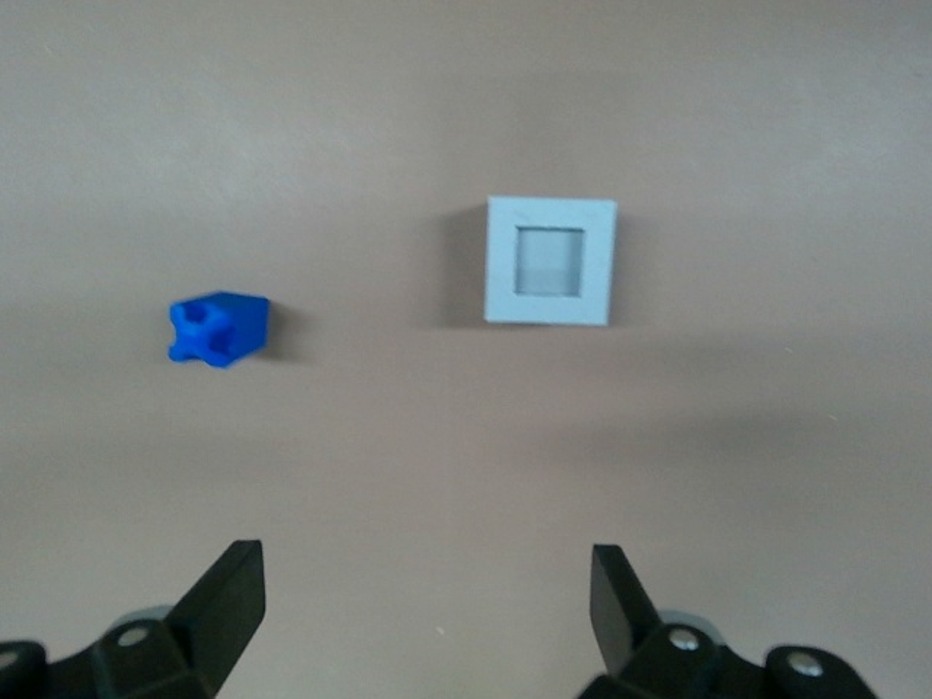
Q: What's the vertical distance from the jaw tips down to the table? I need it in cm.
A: The drop is 35.0 cm.
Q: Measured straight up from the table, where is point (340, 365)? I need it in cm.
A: Its height is 0.0 cm.
